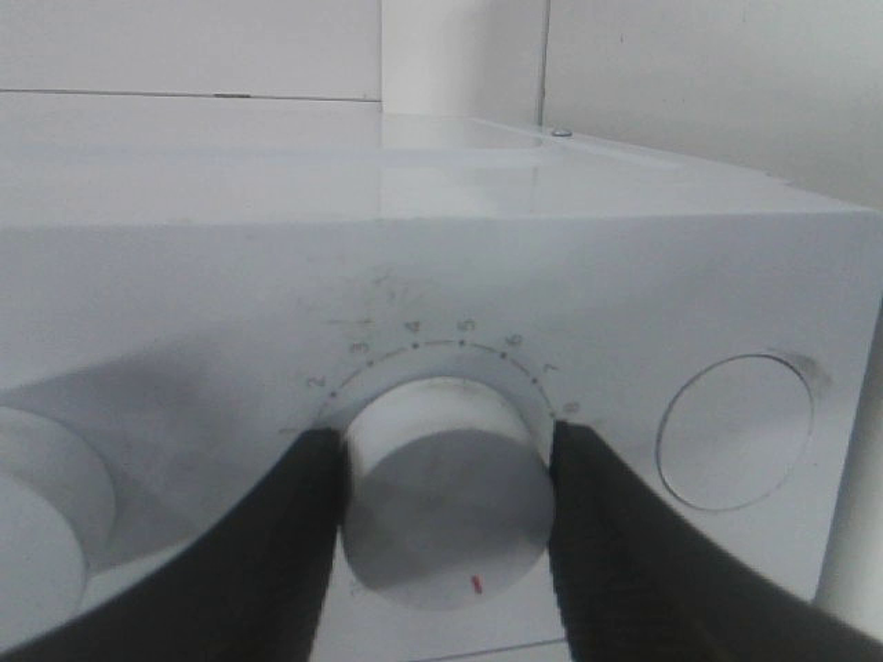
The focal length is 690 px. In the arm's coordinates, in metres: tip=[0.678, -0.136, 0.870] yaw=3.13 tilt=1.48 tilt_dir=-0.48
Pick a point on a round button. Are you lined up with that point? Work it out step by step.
Round button: pixel (737, 426)
Going straight down, the gripper lands at: (443, 484)
Error right in the picture: about -0.008 m (measured parallel to the ground, though from here the point appears right of the landing spot)
Error up in the picture: about 0.010 m
Picture right, in the arm's axes = (cos(yaw), sin(yaw)) = (cos(3.13), sin(3.13)) = (-1.000, 0.012)
Picture up, in the arm's axes = (-sin(yaw), cos(yaw)) = (-0.012, -1.000)
Move = error right * picture right + error up * picture up = -0.008 * (-1.000, 0.012) + 0.010 * (-0.012, -1.000) = (0.008, -0.010) m
Goal = tip + move = (0.678, -0.136) + (0.008, -0.010) = (0.686, -0.146) m
Distance to move = sqrt(0.008^2 + (-0.010)^2) = 0.013 m
Lined up (within 0.02 m)? 0.013 < 0.02, so yes
